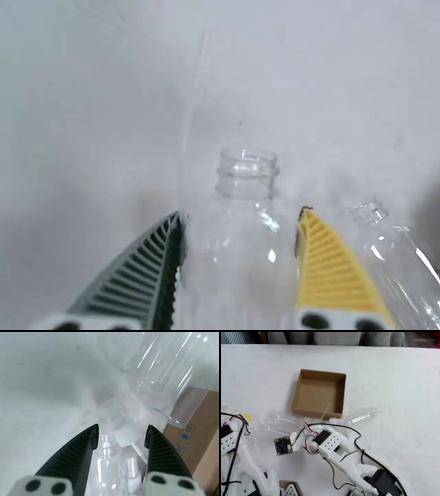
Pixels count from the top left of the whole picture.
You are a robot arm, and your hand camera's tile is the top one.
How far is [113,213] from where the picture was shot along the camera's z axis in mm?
201

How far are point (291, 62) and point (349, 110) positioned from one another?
0.054 metres

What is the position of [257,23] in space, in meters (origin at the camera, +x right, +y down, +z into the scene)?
(0.027, -0.105, 0.228)

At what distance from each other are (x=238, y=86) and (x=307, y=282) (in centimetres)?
15.7

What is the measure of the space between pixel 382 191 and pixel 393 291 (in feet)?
0.212

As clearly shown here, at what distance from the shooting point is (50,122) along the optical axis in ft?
0.681

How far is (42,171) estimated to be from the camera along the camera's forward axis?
20.3 centimetres

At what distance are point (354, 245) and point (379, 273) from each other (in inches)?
0.97

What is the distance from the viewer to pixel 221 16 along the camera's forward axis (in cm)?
22.7

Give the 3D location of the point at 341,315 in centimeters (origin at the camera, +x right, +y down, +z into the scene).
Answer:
(2.8, 3.5, 7.3)

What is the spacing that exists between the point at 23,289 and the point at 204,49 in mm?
196

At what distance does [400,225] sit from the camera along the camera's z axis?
209 millimetres

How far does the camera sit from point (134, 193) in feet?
0.666

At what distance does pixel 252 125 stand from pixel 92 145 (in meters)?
0.109

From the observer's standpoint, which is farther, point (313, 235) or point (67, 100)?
point (67, 100)

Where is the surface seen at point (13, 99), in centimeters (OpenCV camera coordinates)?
(-13.9, -4.5, 20.9)

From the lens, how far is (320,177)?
211 millimetres

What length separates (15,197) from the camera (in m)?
0.199

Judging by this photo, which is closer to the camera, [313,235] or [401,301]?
[313,235]

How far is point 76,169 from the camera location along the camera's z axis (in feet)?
0.668
